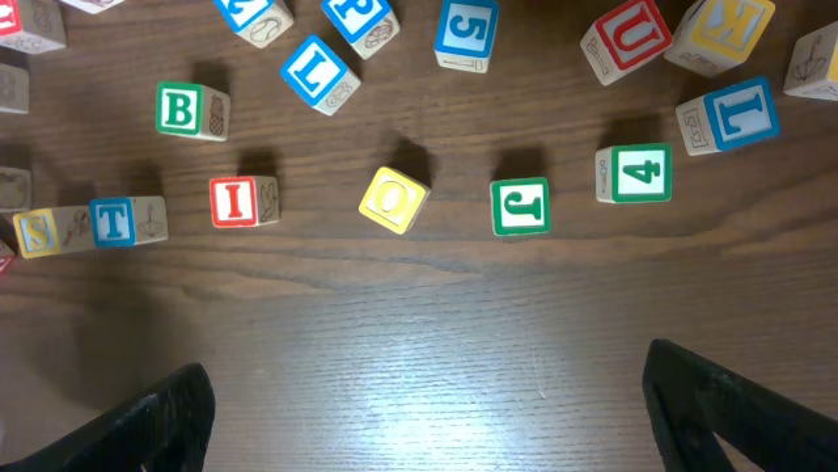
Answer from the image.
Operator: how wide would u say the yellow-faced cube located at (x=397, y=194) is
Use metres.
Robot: Close to 0.030 m.
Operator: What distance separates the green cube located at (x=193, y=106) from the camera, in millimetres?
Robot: I'd say 250 mm.
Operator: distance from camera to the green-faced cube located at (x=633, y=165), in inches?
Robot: Roughly 8.7 in from the viewpoint.
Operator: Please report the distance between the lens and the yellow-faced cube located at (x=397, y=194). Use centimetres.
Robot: Its depth is about 23.9 cm.
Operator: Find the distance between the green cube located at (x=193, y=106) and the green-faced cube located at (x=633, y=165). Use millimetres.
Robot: My estimate is 250 mm.
